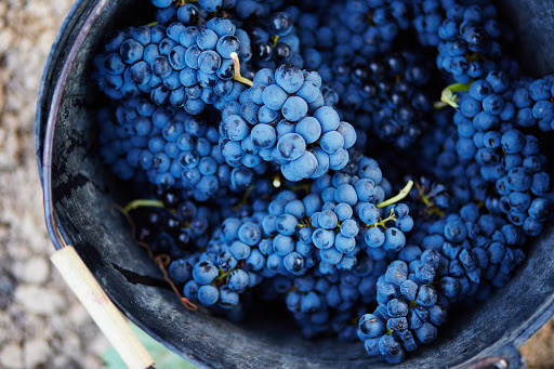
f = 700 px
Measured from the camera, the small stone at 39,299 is sixty centimetres away.
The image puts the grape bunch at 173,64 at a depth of forty-four centimetres.
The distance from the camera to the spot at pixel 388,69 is fifty-one centimetres.
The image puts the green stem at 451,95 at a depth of forty-nine centimetres.
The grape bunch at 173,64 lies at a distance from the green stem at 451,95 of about nineteen centimetres.
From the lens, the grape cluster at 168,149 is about forty-eight centimetres away.
